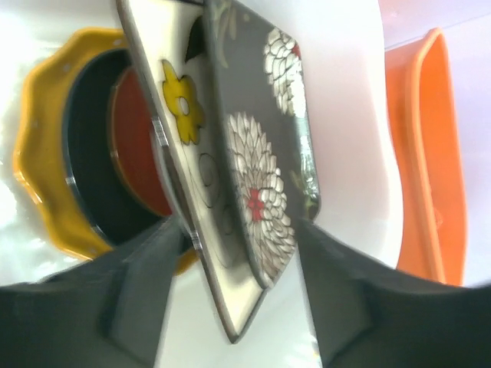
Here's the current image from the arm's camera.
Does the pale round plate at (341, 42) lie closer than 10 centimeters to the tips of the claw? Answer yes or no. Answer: No.
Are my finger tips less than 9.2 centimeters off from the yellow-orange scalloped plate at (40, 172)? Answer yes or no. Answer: No.
